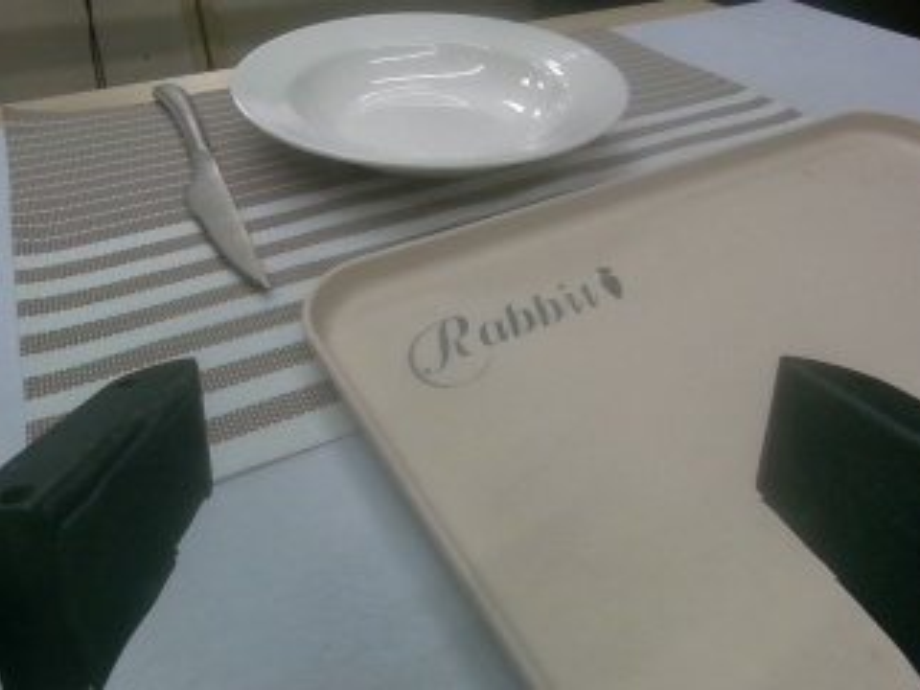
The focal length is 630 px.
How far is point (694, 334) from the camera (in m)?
0.237
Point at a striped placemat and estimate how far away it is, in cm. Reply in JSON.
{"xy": [133, 300], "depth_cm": 24.7}
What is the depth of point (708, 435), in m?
0.203
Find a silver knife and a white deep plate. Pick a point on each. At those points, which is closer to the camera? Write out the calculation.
Silver knife: pixel (208, 199), depth ≈ 29.6 cm
White deep plate: pixel (415, 93), depth ≈ 38.4 cm
Comparison: 29.6 < 38.4
Closer to the camera: silver knife
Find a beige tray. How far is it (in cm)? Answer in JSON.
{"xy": [832, 245], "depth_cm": 28.3}
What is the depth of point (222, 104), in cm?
38.5
